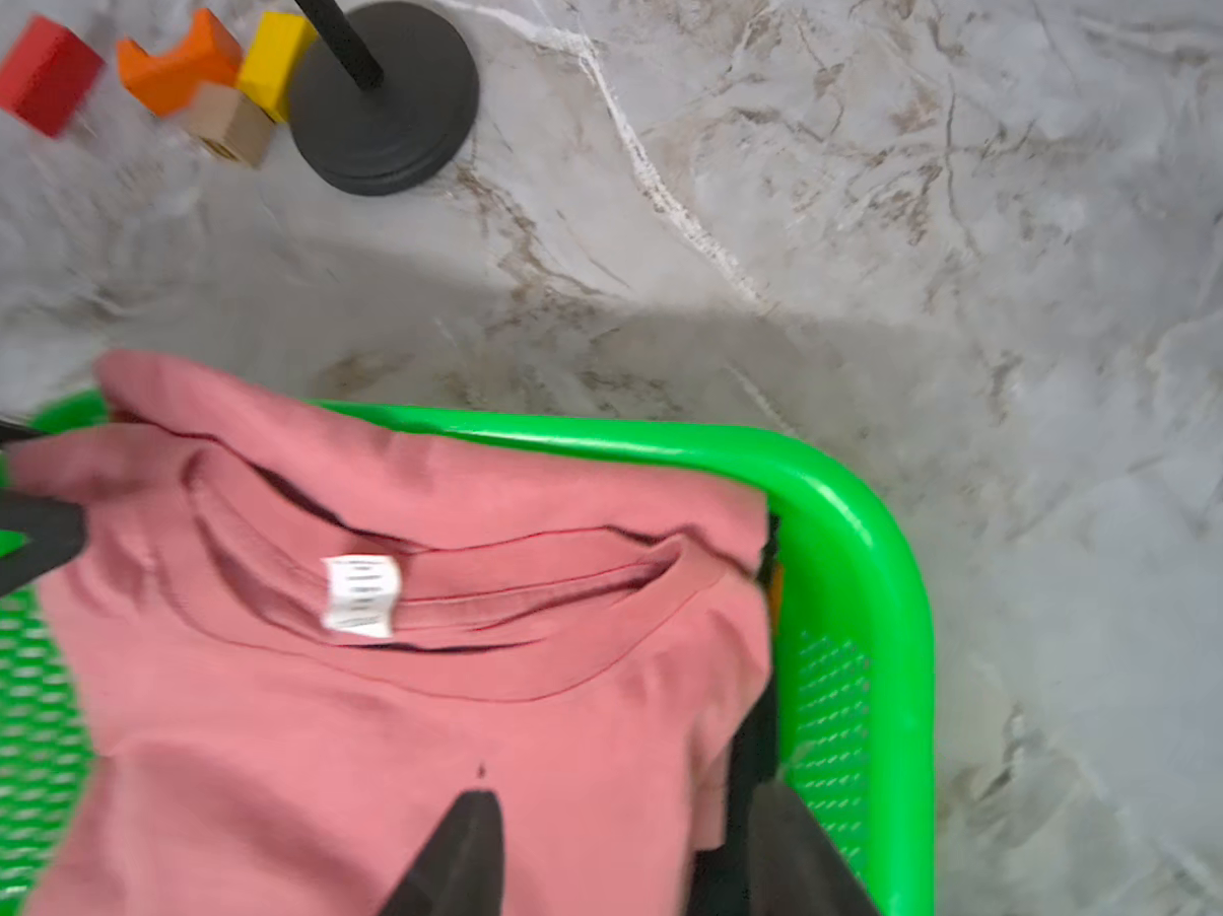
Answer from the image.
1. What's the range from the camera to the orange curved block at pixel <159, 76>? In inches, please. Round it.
about 16 in
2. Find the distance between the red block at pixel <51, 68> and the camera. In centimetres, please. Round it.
about 41 cm
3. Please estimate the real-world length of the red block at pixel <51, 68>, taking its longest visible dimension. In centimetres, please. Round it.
about 6 cm
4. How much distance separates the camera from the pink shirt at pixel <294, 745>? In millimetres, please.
about 265 mm
